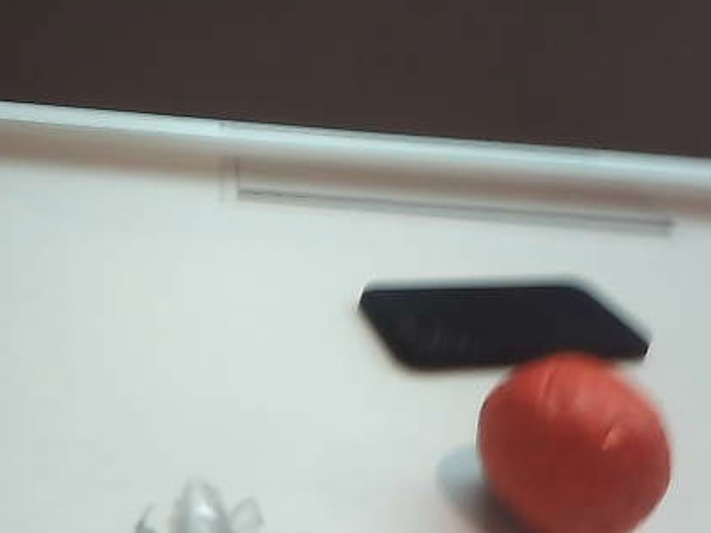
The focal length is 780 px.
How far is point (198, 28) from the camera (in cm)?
69.1
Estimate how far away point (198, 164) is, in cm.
69.8
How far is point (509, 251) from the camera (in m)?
0.59
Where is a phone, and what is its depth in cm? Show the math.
Position in the image: (450, 327)
Endpoints: (375, 328), (628, 323)
Apparent size = √((628 - 375)² + (328 - 323)²) = 253 px
True size ≈ 16.4 cm
Depth = focal length · true size / apparent size = 780 · 16.4 / 253 = 50.6 cm
